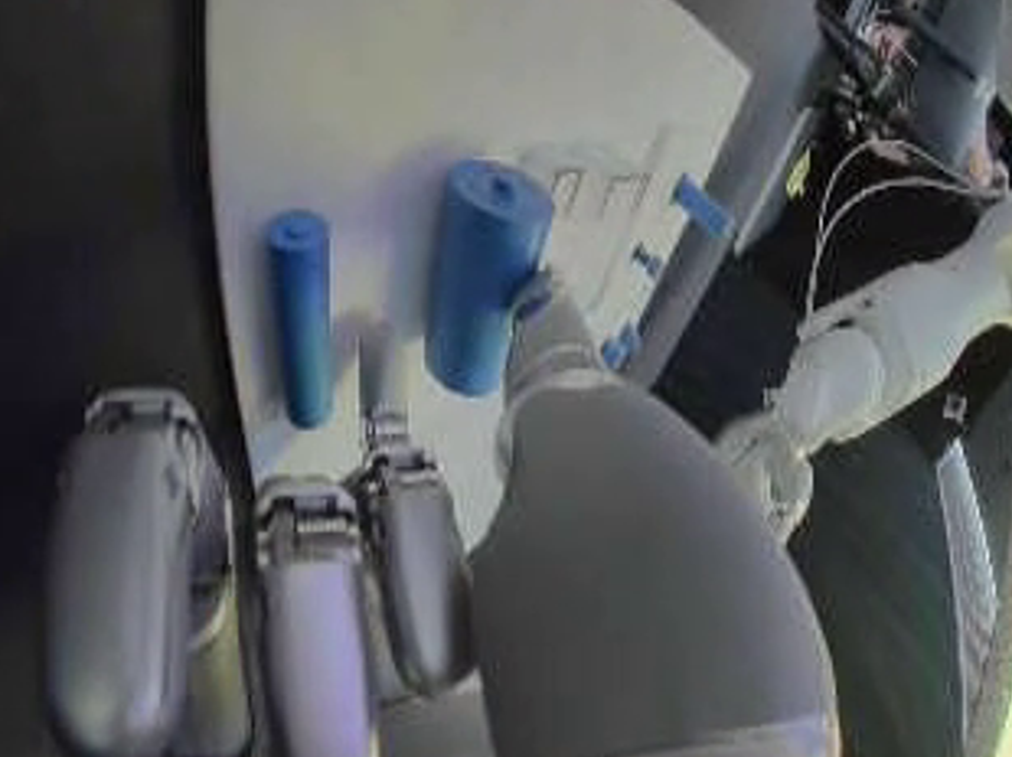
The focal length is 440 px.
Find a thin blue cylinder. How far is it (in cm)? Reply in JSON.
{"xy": [298, 314], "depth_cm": 9.4}
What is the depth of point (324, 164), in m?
0.092
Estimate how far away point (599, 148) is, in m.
0.175
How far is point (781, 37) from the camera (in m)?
0.292
